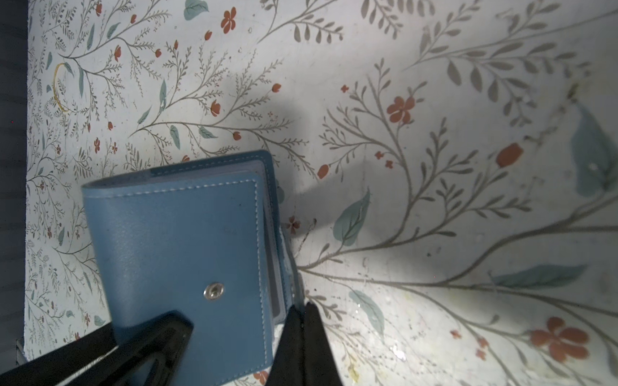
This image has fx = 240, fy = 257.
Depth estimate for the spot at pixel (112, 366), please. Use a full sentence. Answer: The distance between the lens and the spot at pixel (112, 366) is 9.6 cm.
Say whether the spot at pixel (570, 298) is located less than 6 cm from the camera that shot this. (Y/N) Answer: N
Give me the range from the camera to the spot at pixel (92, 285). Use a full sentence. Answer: In camera coordinates, the spot at pixel (92, 285) has a depth of 30.5 cm.
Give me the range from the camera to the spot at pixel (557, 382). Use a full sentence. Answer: Judging by eye, the spot at pixel (557, 382) is 9.9 cm from the camera.
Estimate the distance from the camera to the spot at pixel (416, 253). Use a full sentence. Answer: The camera depth at the spot at pixel (416, 253) is 12.0 cm.
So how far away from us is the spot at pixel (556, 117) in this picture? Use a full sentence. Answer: The image puts the spot at pixel (556, 117) at a depth of 9.3 cm.
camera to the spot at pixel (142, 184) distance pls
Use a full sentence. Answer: Judging by eye, the spot at pixel (142, 184) is 9.4 cm from the camera.
